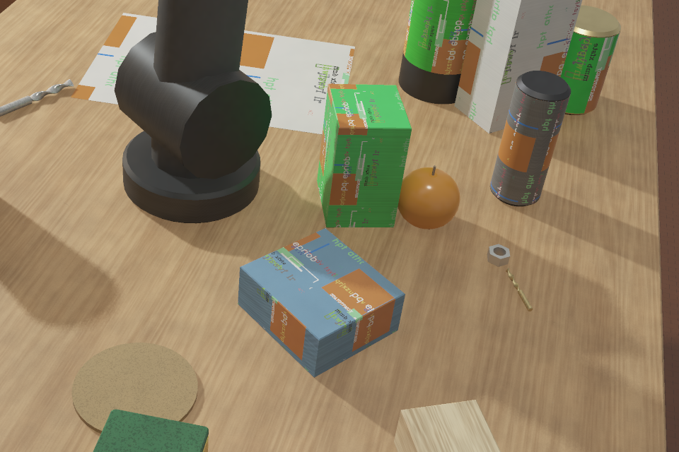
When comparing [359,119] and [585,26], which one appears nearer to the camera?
[359,119]

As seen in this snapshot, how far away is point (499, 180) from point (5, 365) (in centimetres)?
50.6

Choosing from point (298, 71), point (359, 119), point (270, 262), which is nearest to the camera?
point (270, 262)

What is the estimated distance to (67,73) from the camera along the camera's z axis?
110.4 centimetres

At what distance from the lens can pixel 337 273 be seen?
820 millimetres

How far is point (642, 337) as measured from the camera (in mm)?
863

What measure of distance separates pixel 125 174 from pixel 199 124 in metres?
0.116

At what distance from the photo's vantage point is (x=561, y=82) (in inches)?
36.81

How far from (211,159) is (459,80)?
366 millimetres

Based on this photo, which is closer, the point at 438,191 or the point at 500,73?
the point at 438,191

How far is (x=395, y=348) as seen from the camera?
82.1 centimetres

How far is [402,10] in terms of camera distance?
4.329ft

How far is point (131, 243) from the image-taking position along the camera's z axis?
35.01 inches

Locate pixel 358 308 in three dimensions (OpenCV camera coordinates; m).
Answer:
(0.016, 0.067, 0.790)

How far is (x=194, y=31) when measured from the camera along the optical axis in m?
0.827

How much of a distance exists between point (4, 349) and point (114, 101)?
0.379 m

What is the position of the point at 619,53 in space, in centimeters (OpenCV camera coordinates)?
(37.2, -23.0, 129.0)
